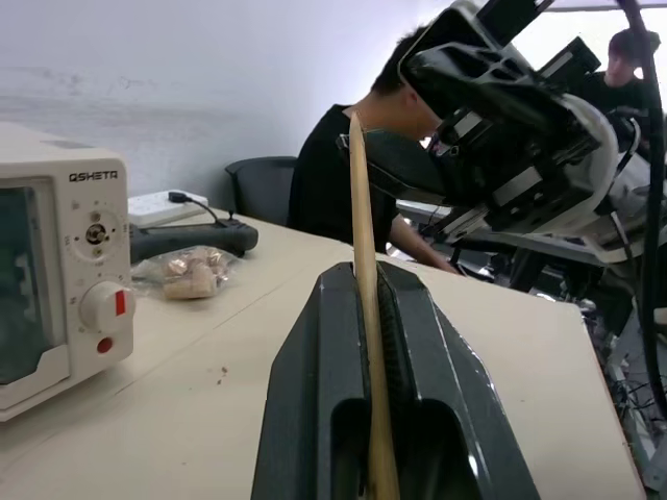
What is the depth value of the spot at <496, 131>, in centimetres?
19.3 centimetres
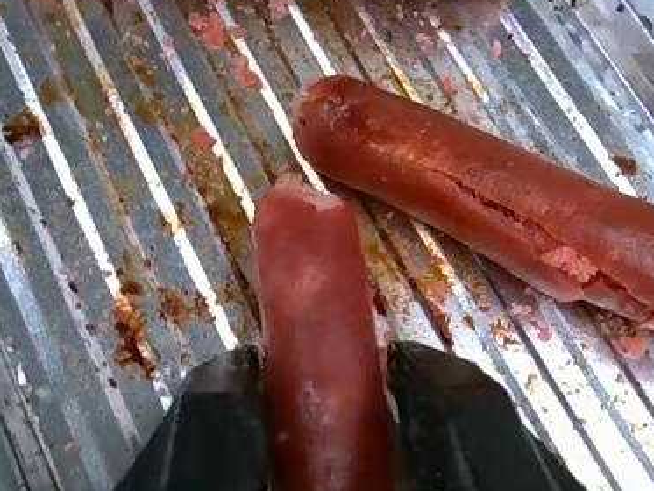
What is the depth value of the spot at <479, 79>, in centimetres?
13.4 centimetres
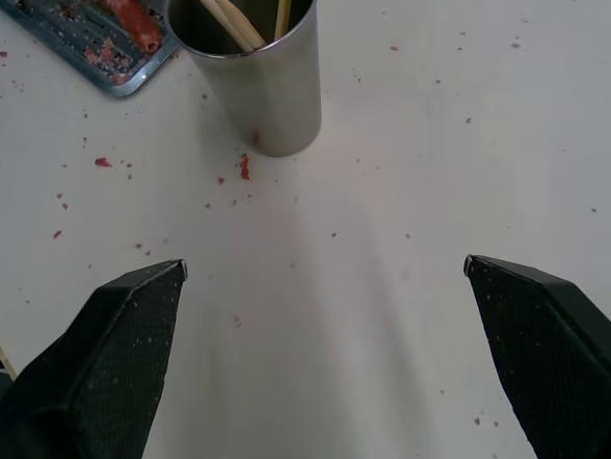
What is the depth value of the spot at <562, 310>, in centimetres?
6.9 centimetres
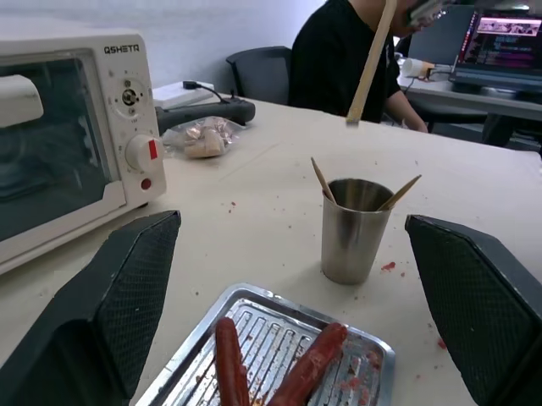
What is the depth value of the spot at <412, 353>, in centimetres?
23.9 centimetres
